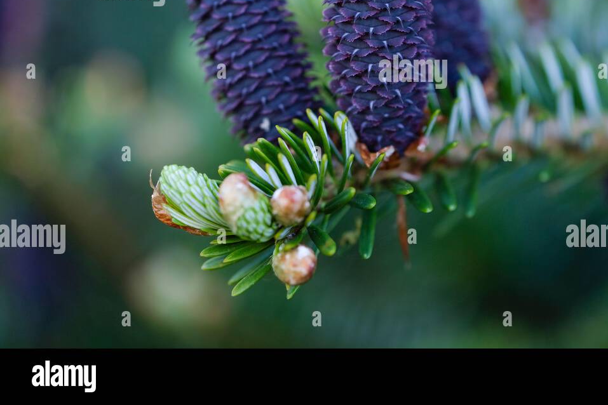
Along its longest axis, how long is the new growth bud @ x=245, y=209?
0.015 m
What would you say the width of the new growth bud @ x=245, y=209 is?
0.009 m
